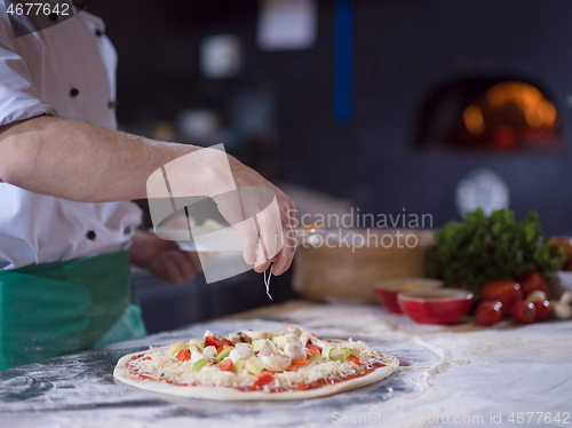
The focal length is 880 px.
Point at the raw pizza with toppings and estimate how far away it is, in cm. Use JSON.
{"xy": [255, 366], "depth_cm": 105.7}
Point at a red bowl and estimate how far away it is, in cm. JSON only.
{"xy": [436, 304], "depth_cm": 129.7}
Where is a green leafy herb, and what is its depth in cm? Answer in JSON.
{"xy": [491, 250], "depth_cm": 140.5}
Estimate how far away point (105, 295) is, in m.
1.27
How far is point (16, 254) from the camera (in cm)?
115.1
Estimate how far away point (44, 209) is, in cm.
117.6
